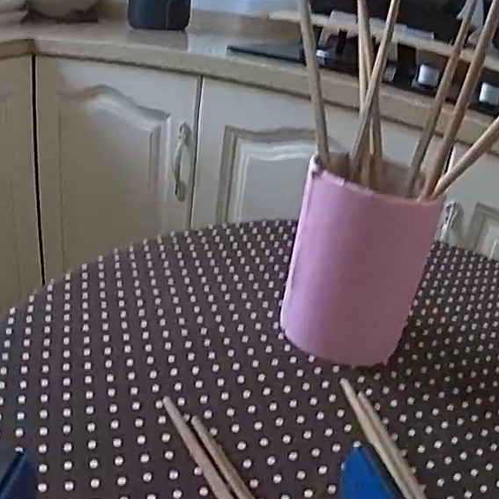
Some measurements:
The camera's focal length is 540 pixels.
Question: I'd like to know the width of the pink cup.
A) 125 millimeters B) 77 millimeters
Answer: B

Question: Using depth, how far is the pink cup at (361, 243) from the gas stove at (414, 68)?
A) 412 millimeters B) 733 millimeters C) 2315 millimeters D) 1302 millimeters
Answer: B

